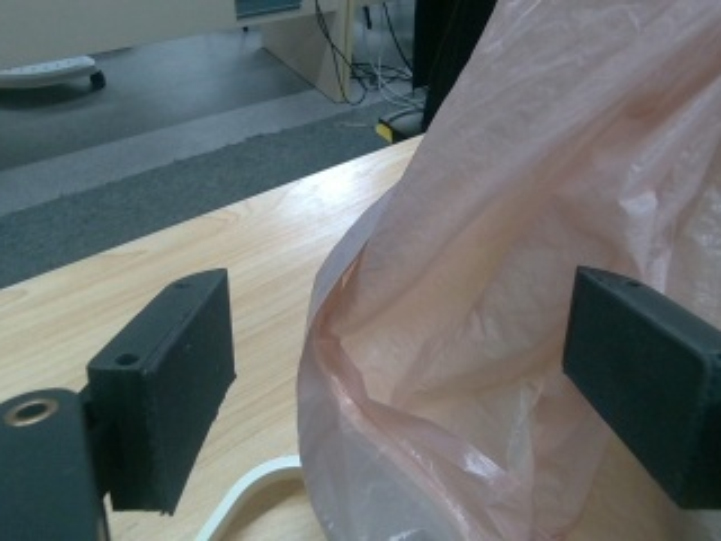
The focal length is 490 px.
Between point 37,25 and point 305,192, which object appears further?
point 37,25

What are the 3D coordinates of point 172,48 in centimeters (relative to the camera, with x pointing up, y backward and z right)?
(91.4, -198.3, -77.5)

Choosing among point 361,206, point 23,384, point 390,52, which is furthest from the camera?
point 390,52

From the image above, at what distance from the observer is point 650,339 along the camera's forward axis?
7.7 centimetres

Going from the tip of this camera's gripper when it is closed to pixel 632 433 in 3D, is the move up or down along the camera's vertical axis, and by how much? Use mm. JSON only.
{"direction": "down", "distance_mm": 20}

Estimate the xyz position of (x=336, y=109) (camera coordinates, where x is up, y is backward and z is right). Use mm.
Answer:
(579, -1753, -86)

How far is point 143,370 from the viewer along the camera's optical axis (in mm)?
62

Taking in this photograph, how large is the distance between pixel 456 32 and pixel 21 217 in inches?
51.81

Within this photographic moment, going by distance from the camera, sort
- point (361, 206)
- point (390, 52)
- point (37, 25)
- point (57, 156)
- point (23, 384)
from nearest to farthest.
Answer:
point (23, 384) → point (361, 206) → point (37, 25) → point (57, 156) → point (390, 52)

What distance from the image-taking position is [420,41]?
61.79 inches

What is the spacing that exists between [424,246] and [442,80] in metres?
1.60

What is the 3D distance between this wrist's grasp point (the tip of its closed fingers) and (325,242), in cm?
29.9

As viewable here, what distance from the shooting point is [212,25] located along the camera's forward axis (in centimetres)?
136.1

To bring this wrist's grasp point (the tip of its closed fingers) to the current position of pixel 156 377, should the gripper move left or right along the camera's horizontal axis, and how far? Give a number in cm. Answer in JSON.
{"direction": "left", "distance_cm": 3.4}

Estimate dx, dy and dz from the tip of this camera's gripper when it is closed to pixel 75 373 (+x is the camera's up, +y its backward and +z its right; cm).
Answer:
(-5.8, -19.2, -18.9)

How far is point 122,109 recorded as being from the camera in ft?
5.37

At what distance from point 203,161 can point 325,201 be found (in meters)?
1.15

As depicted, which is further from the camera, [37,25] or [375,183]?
[37,25]

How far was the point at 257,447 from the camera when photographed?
28.4 cm

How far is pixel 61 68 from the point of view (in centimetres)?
159.2

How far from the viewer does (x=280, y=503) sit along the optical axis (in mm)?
264

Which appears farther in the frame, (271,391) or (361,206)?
(361,206)

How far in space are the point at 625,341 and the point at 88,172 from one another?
1578mm

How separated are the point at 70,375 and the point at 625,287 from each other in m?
0.32

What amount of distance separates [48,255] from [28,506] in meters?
1.33

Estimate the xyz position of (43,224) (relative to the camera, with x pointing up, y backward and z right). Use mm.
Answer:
(119, -1234, -816)

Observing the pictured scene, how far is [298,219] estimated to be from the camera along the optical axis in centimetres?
42.5
